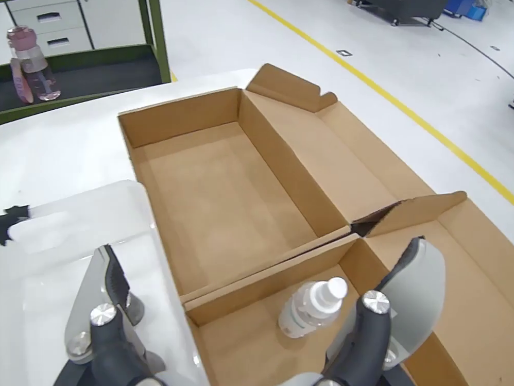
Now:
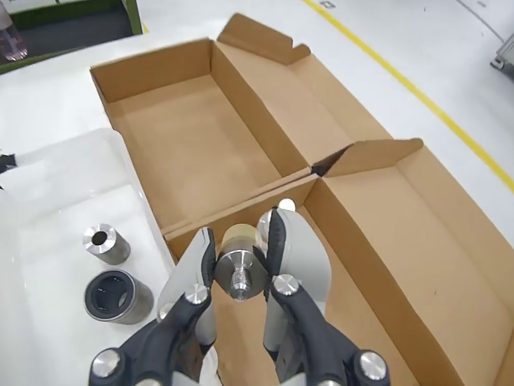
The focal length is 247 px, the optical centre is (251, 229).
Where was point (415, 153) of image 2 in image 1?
[459, 206]
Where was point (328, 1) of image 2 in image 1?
[345, 50]
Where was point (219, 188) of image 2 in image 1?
[245, 242]
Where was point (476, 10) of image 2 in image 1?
[490, 54]
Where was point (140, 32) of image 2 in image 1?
[169, 80]
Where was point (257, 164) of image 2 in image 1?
[285, 215]
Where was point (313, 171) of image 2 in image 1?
[353, 230]
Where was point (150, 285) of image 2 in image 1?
[162, 355]
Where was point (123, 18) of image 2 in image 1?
[153, 66]
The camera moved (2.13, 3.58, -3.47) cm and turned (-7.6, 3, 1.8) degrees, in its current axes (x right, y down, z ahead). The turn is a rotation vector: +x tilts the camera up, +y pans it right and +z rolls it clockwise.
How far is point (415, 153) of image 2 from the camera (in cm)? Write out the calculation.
Same point in image 1: (459, 206)
Lens distortion: too large to triangulate
Depth ≈ 42.5 cm
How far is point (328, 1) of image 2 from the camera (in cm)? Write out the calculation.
Same point in image 1: (345, 50)
Lens distortion: too large to triangulate
Depth ≈ 194.6 cm
